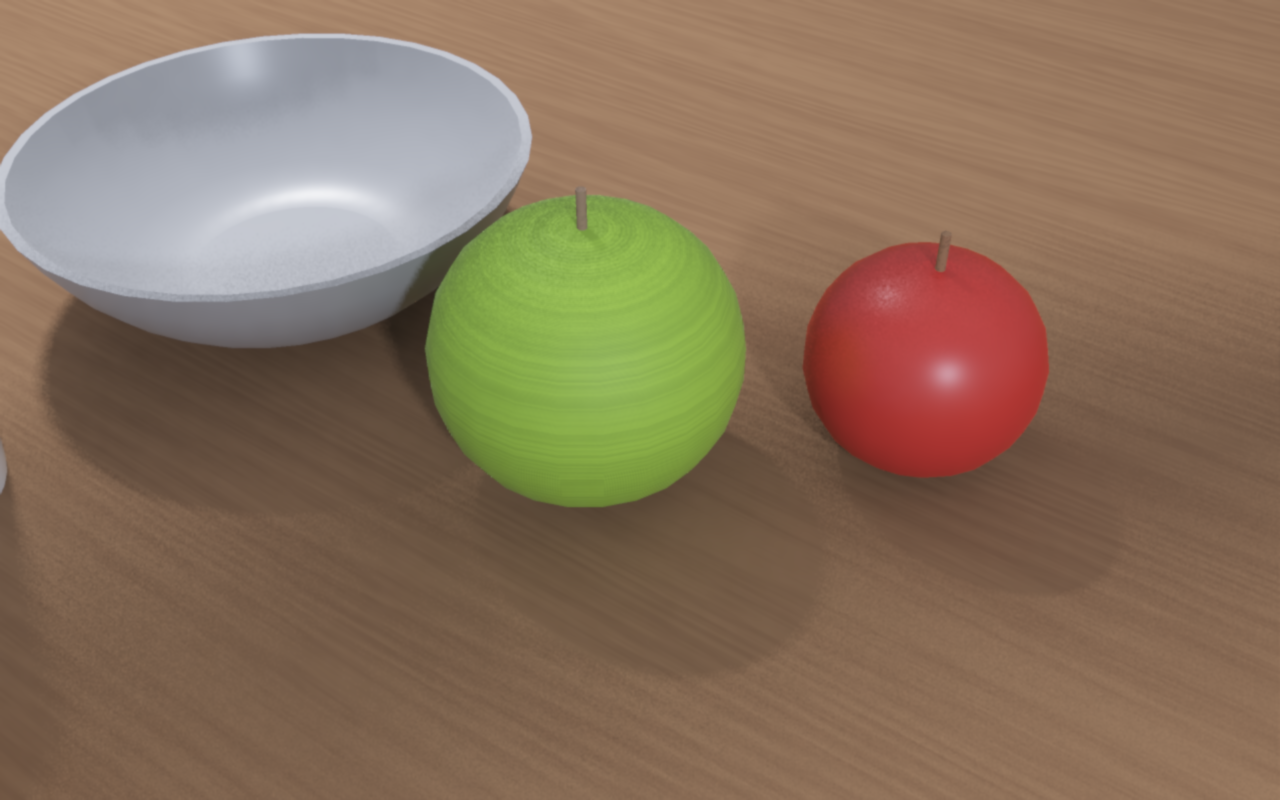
Q1. Less than 160 millimeters from the camera: is that where the spot at <818, 690> is?
A1. No.

Q2. Less than 650 millimeters from the camera: is that where the spot at <1010, 594> is?
A2. Yes.

Q3. Less than 680 millimeters from the camera: is that where the bowl at <266, 185> is?
A3. Yes.

Q4. Less than 600 millimeters from the camera: is that where the spot at <586, 431> is?
A4. Yes.

